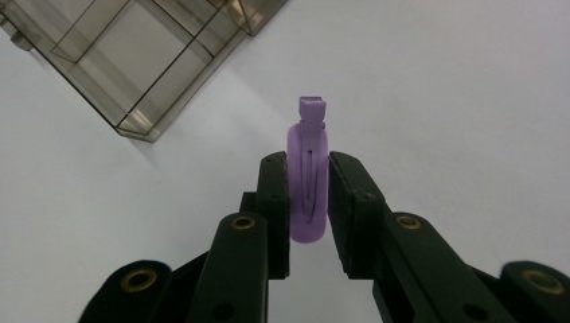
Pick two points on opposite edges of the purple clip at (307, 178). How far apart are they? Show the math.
Actual size ≈ 5.0 cm
Edge pixels: (307, 97), (307, 242)
Size in the image = 242 − 97 = 145 px
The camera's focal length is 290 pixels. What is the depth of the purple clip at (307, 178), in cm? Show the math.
Distance from the camera = focal length × actual size ÷ size in the image = 290 × 5.0 ÷ 145 = 10.0 cm
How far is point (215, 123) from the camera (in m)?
0.178
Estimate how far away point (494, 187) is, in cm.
15.8
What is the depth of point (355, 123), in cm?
16.9
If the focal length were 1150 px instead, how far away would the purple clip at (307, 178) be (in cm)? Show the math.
Distance from the camera = focal length × actual size ÷ size in the image = 1150 × 5.0 ÷ 145 = 39.7 cm
